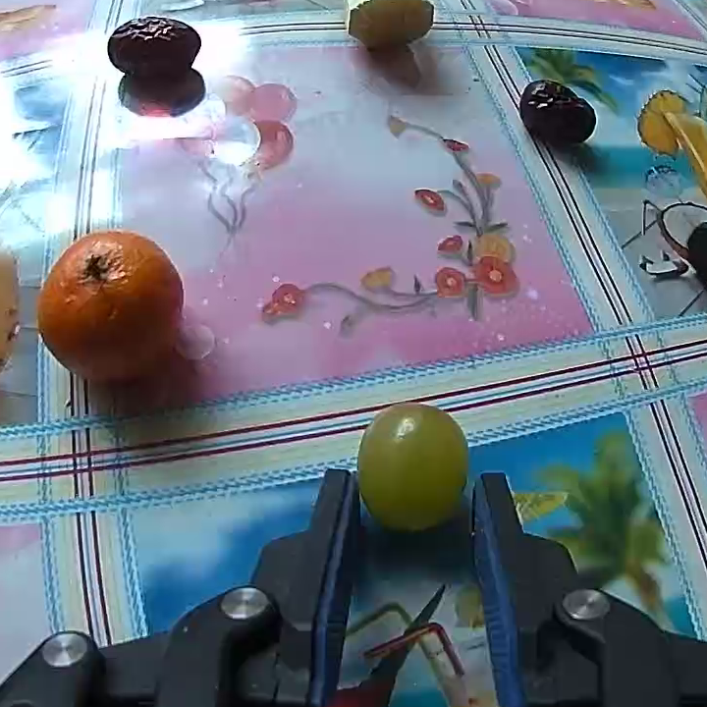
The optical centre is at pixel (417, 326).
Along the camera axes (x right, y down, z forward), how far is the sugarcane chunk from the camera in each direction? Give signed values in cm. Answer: (-0.9, -10.8, 18.1)
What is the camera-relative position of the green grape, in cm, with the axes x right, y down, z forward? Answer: (-0.1, 2.6, 11.3)
